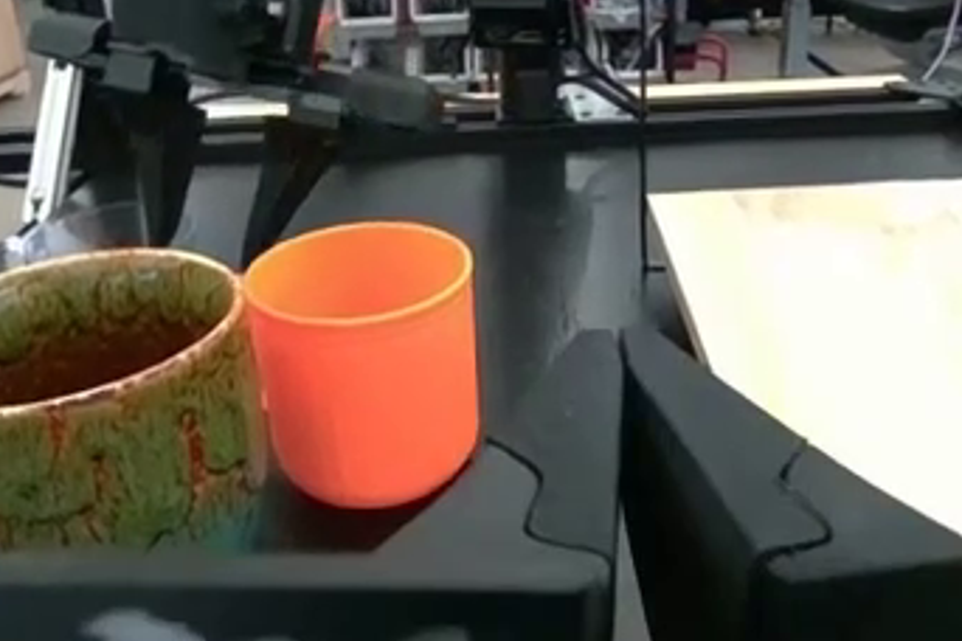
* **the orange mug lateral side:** Left.
